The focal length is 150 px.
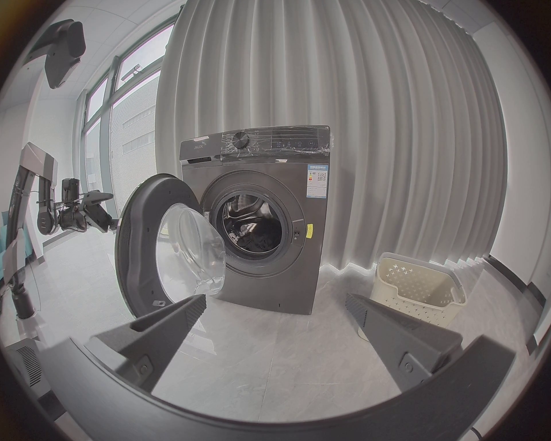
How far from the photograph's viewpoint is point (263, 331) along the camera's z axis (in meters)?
0.602

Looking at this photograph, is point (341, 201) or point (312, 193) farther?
point (341, 201)

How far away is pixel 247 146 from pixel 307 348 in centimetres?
83.0

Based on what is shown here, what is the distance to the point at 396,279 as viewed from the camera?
0.574 meters

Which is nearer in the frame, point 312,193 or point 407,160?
point 312,193

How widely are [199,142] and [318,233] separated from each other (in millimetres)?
568

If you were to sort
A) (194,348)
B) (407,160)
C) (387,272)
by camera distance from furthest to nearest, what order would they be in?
(407,160)
(387,272)
(194,348)

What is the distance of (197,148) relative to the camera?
50.7 cm

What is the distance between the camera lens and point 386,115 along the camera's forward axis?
648mm

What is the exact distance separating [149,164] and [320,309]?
80.49 inches

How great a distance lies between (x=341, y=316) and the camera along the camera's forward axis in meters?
0.657

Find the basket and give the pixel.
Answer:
(420, 281)

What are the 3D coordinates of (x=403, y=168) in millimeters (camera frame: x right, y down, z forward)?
(822, -331, 747)

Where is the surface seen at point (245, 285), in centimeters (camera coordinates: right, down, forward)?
(-14.4, 31.6, 68.2)

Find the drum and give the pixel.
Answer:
(252,229)

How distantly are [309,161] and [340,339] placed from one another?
2.478ft

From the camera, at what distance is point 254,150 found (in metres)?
0.466

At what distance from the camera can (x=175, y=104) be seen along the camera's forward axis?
0.792 metres

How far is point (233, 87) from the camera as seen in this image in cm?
76.2
